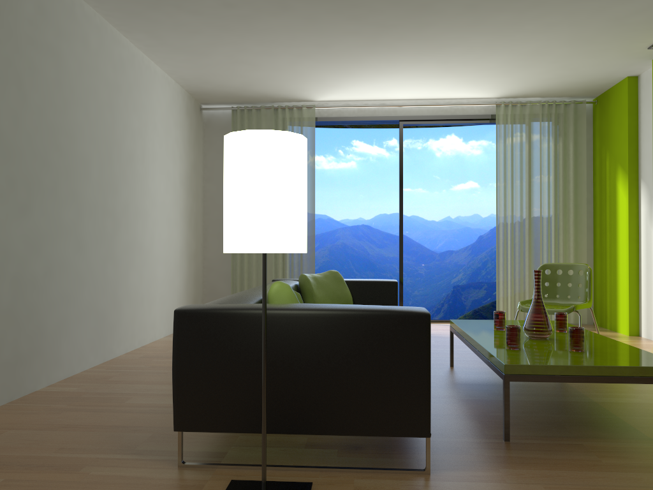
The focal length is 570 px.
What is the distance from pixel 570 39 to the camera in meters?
4.76

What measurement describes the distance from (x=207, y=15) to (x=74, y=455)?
128 inches

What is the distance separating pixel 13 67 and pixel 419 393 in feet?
9.41

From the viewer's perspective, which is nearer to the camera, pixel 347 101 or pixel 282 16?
pixel 282 16

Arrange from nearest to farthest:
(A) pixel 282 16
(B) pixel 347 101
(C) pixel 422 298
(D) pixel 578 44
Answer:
(A) pixel 282 16, (D) pixel 578 44, (B) pixel 347 101, (C) pixel 422 298

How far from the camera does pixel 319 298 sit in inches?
165

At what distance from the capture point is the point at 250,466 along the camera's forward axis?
7.25ft

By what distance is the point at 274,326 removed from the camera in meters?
2.19

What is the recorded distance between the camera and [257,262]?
22.3 feet

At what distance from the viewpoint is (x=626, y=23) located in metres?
4.43

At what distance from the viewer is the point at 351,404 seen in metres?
2.17

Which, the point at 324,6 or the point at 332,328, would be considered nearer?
the point at 332,328

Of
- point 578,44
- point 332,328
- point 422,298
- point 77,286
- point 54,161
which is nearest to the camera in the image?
point 332,328

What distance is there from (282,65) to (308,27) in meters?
0.95

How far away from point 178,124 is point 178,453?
4.48 metres

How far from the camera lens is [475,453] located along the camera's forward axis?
2.38 m

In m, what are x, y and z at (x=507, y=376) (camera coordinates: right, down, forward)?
(0.81, 0.59, 2.54)

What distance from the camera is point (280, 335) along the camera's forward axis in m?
2.19

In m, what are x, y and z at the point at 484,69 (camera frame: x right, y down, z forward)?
(1.55, -1.72, 5.53)

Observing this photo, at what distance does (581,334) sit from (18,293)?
3106 mm

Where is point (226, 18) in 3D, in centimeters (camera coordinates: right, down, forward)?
(-77, -173, 433)

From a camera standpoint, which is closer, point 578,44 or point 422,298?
point 578,44

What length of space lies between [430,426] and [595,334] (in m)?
1.84
